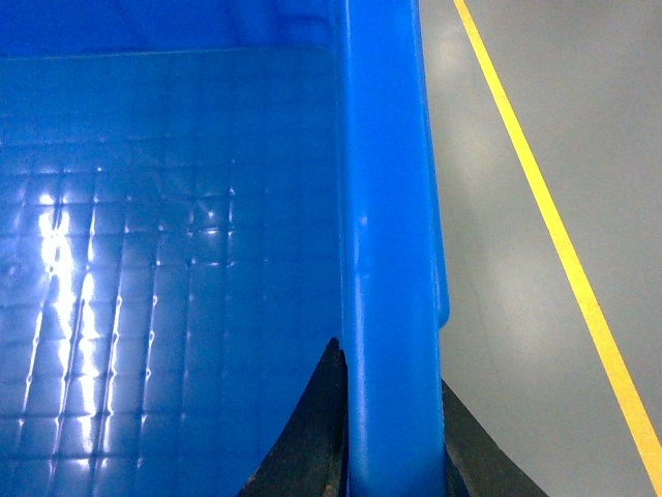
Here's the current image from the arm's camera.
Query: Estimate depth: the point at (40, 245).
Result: ~24.9 cm.
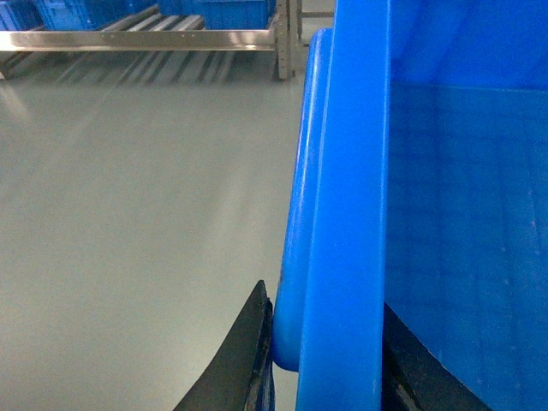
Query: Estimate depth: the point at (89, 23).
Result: ~175.4 cm.
